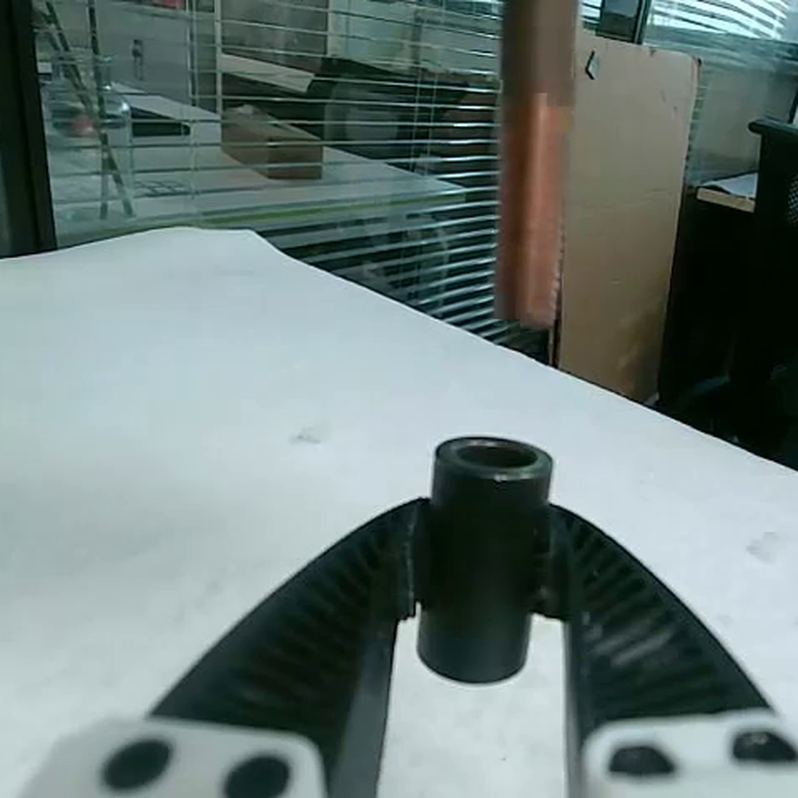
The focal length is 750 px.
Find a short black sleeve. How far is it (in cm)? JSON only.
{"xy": [491, 549], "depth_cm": 12.9}
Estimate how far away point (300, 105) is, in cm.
75.7
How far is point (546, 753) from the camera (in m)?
0.258
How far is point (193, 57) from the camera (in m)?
0.656
